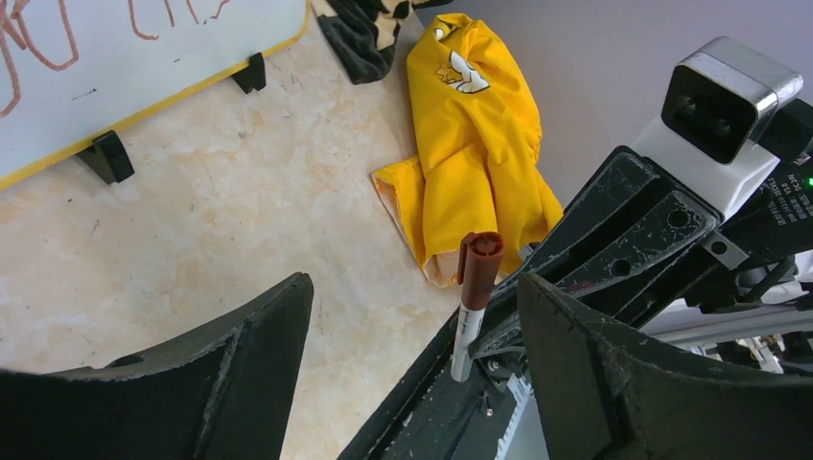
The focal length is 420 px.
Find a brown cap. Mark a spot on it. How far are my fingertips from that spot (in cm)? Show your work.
Where the fingertips would meet: pixel (413, 284), depth ≈ 14.9 cm
Brown cap: pixel (481, 244), depth ≈ 13.5 cm
Forward = object depth − fingertip depth = 13.5 − 14.9 = -1.4 cm
Right of the fingertips ≈ 2.2 cm
Down from the fingertips ≈ -1.5 cm
Total distance = √(forward² + right² + down²) = √((-1.4)² + 2.2² + (-1.5)²) = 3.0 cm
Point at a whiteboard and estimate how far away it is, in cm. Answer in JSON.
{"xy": [105, 57], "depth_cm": 23.3}
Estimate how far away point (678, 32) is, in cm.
59.3
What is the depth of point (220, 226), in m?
0.315
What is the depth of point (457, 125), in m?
0.500
